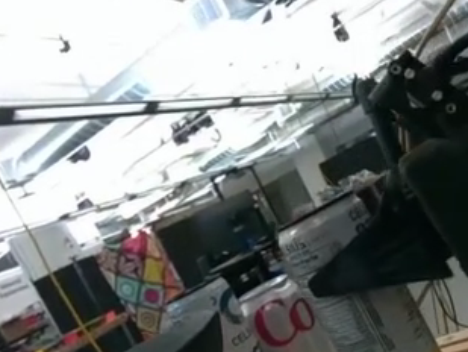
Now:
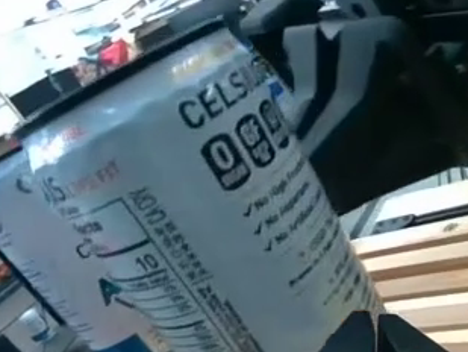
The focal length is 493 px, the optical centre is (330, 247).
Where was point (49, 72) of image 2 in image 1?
[76, 258]
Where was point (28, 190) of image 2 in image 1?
[212, 304]
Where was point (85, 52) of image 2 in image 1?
[111, 242]
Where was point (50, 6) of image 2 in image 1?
[88, 204]
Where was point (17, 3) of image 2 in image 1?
[59, 202]
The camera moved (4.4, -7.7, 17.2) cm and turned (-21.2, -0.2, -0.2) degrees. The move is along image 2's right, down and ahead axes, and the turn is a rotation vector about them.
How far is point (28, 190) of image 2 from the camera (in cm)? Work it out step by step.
Match in image 1: (212, 304)
Lens distortion: small
Without the rotation = (212, 304) rotated by (21.2, 0.2, 0.2) degrees = (211, 118)
Shift in x = 211 - 28 = 183 px
Pixels from centre = 211 - 330 = -119 px
Depth = (focal length × move right - pixels from centre × move ahead) / shift = (493 × 4.4 - (-119) × 17.2) / 183 = (2169.2 - (-2046.8)) / 183 = 4216 / 183 = 23.0 cm
